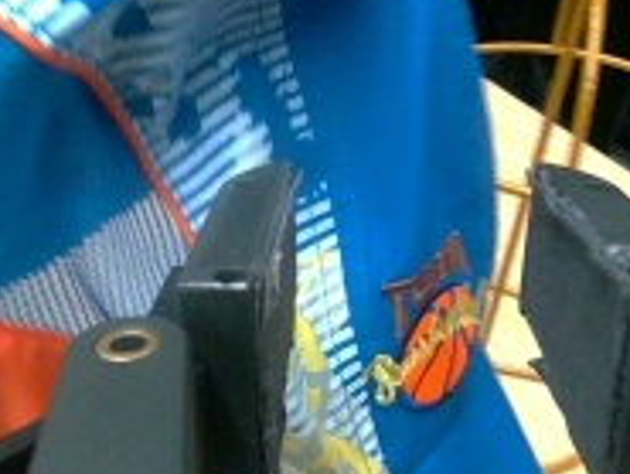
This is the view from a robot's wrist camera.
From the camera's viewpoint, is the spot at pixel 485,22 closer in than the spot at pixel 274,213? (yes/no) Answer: No
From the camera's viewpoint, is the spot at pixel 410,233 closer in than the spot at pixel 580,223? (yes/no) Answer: No
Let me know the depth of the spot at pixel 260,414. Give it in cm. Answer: Its depth is about 7.8 cm.
